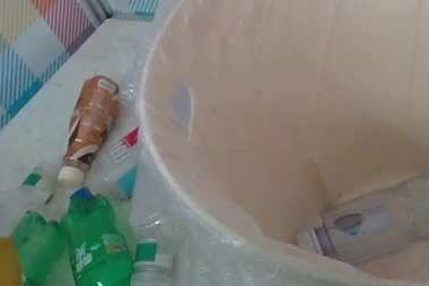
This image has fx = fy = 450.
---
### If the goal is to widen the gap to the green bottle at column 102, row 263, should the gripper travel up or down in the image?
up

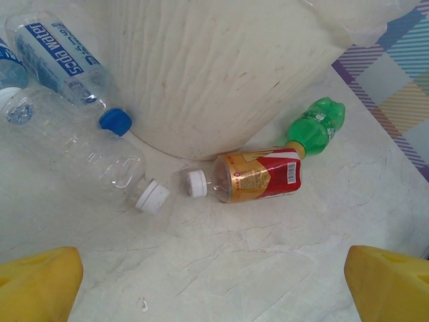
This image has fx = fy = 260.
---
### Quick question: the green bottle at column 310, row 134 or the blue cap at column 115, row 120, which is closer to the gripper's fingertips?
the blue cap

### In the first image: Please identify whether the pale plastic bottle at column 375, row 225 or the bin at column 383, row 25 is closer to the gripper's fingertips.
the bin

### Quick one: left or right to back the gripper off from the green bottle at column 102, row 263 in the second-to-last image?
right

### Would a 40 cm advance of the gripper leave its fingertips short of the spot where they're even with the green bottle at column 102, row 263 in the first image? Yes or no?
no

